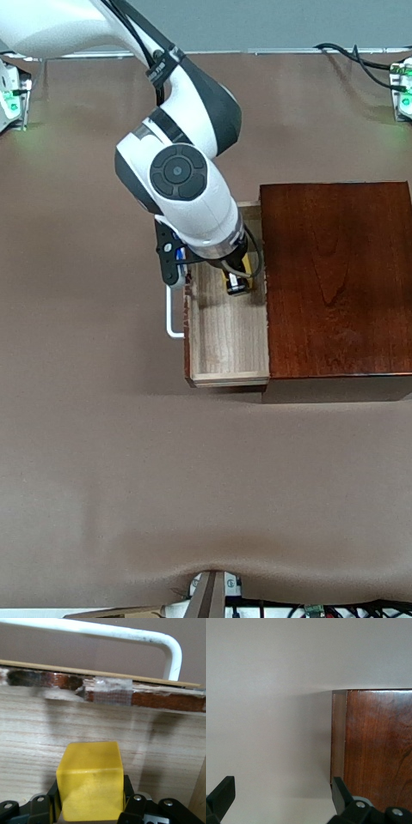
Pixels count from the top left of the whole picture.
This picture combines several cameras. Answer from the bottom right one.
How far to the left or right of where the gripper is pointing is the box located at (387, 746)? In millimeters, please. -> 216 to the right
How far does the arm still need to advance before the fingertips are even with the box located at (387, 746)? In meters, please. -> 0.201
